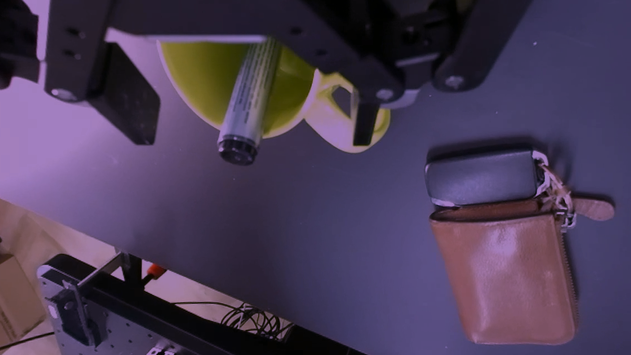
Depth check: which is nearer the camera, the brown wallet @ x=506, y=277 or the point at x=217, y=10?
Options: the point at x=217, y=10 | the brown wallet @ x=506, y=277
the point at x=217, y=10
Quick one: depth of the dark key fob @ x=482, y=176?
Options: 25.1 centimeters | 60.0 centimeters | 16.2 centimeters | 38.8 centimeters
25.1 centimeters
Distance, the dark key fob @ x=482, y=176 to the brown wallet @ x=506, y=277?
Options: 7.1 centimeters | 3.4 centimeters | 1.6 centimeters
7.1 centimeters
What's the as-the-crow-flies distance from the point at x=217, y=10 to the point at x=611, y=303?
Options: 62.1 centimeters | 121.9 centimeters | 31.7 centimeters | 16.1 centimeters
31.7 centimeters
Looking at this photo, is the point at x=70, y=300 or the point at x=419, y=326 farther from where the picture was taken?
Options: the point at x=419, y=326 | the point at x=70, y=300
the point at x=70, y=300
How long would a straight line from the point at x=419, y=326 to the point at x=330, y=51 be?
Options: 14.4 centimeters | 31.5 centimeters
31.5 centimeters
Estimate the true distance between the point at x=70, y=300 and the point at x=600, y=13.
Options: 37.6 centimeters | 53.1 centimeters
53.1 centimeters
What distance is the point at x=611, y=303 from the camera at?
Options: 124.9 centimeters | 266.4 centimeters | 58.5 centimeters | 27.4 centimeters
27.4 centimeters
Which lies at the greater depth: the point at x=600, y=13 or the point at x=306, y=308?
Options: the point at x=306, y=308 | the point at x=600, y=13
the point at x=306, y=308
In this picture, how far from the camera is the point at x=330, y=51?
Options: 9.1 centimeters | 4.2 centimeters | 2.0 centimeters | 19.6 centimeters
9.1 centimeters
